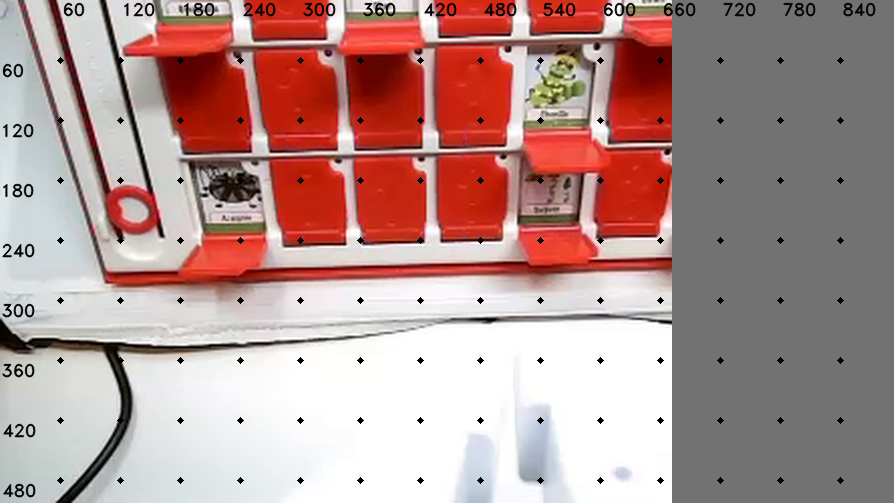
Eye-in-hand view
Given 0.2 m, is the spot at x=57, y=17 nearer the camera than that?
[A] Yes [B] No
B
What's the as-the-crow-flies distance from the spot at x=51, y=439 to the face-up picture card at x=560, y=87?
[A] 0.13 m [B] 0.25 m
B
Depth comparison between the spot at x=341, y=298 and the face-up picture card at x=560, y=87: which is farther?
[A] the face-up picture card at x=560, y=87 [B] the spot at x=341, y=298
B
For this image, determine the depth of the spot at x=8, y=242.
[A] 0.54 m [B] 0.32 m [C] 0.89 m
B
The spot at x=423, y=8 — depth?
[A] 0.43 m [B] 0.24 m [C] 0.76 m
B
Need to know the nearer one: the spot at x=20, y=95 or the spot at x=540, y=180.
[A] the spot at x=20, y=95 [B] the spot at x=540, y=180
B
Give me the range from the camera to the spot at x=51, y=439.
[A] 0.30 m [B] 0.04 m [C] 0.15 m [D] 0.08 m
A
